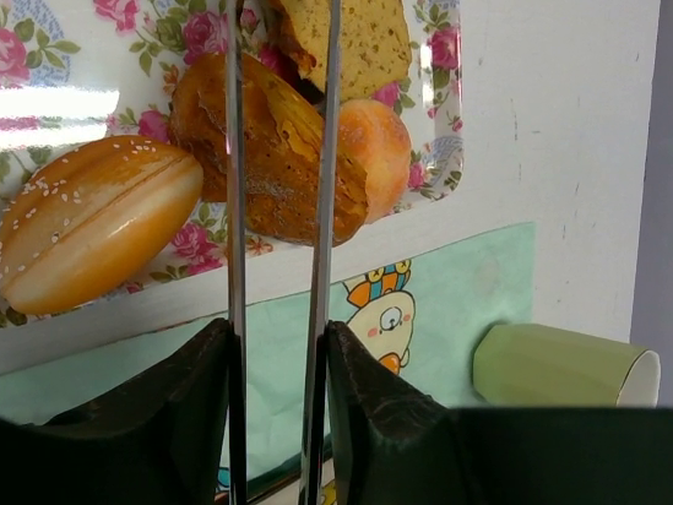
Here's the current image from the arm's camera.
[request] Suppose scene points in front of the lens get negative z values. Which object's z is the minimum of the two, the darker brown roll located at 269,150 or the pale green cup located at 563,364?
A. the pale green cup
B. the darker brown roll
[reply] A
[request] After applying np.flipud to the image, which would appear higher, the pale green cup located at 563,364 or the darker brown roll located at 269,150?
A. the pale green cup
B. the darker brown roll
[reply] A
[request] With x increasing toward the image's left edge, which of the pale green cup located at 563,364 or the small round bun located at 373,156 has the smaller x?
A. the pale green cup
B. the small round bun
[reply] A
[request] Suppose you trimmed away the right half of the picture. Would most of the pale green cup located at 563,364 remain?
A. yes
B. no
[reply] B
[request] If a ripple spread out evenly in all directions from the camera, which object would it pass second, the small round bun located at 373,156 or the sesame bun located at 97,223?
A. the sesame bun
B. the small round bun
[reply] B
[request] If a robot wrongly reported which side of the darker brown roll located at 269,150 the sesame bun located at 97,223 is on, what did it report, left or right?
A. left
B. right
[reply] B
